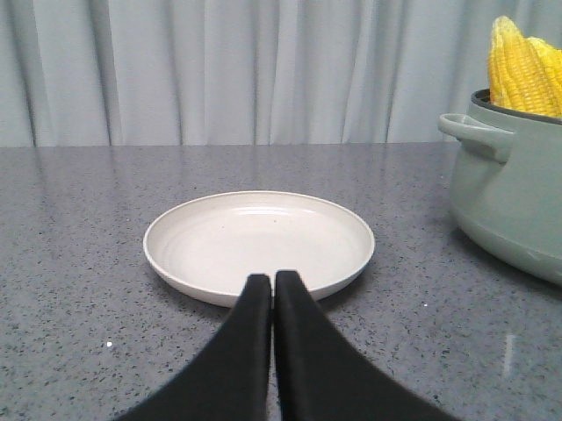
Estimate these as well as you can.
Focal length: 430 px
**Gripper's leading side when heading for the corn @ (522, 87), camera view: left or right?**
right

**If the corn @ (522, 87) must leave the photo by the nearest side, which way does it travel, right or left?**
right

